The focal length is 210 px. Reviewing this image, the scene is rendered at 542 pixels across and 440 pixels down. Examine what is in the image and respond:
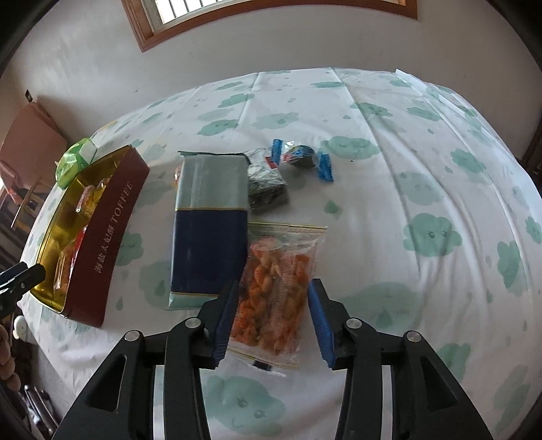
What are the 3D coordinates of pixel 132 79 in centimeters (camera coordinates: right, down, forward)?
(-93.0, -100.8, 88.7)

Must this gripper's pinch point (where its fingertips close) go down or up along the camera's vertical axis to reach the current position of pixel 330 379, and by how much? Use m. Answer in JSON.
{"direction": "down", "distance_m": 0.062}

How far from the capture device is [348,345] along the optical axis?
6.4 cm

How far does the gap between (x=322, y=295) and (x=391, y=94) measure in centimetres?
39.2

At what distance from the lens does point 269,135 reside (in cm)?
24.7

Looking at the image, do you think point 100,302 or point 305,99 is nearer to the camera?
point 100,302

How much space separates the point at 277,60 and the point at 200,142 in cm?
95.1

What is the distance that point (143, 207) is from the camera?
0.221 m

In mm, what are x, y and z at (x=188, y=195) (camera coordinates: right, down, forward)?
(-61, -25, 144)

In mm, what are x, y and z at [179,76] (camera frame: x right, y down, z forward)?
(-558, -922, 916)

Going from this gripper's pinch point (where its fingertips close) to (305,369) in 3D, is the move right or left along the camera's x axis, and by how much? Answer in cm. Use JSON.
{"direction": "right", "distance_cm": 2.1}

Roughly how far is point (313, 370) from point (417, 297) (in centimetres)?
9.1

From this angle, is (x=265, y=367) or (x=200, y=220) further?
(x=200, y=220)

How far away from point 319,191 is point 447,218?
132 millimetres

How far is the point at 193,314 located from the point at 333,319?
0.113 m

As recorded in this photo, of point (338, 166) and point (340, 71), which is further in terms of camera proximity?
point (340, 71)

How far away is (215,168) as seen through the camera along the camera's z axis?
15.0cm

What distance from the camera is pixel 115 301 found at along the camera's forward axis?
6.33 inches

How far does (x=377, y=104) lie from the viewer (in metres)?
0.262

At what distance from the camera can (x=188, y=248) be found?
0.443 feet

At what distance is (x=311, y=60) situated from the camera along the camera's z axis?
0.800 metres

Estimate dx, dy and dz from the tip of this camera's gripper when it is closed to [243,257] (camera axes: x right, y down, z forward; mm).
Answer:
(-20, -18, 9)

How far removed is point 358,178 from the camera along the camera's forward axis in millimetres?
186

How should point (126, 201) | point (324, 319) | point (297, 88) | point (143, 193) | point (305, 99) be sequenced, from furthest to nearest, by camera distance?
point (297, 88) > point (305, 99) > point (143, 193) > point (126, 201) > point (324, 319)

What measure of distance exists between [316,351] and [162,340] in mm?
98

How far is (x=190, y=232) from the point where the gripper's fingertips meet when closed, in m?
0.068

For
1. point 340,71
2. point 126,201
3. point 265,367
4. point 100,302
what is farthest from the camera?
point 340,71
